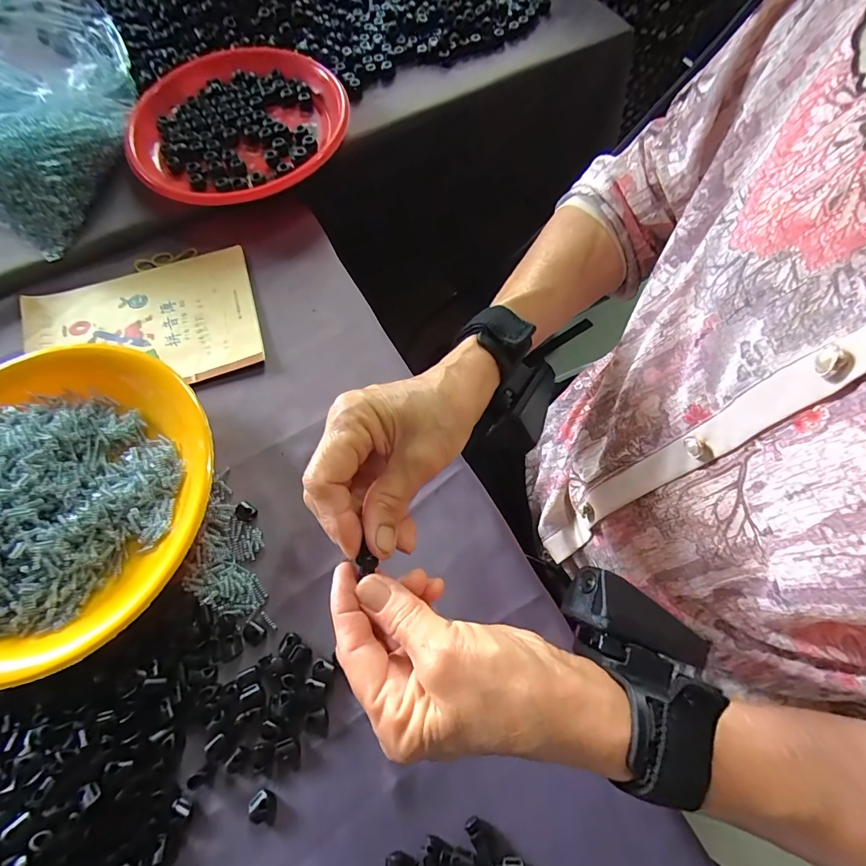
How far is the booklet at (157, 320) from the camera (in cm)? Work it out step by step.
Endpoints: (24, 351), (254, 298)
True size ≈ 22.0 cm
Size in the image = √((254 - 24)² + (351 - 298)²) = 236 px
Focal length ≈ 420 px
Distance from the camera = focal length · true size / size in the image = 420 · 22.0 / 236 = 39.2 cm
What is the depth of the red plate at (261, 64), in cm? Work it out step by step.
Endpoints: (127, 127), (348, 127)
True size ≈ 23.5 cm
Size in the image = 348 - 127 = 221 px
Distance from the camera = focal length · true size / size in the image = 420 · 23.5 / 221 = 44.7 cm
